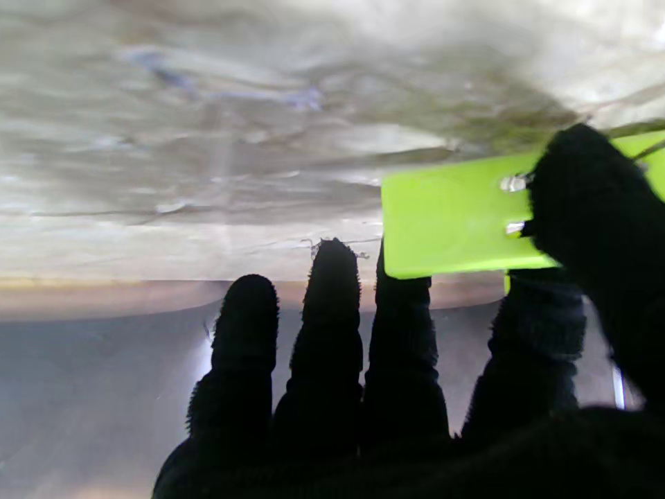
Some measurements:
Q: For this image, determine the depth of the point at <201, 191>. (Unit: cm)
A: 13.8 cm
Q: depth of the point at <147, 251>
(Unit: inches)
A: 9.9 in
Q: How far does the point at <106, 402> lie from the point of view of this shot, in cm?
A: 36.1 cm
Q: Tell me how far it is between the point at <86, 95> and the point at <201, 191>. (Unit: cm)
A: 5.9 cm
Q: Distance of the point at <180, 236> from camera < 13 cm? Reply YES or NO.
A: NO
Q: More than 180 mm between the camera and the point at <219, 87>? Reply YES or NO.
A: NO
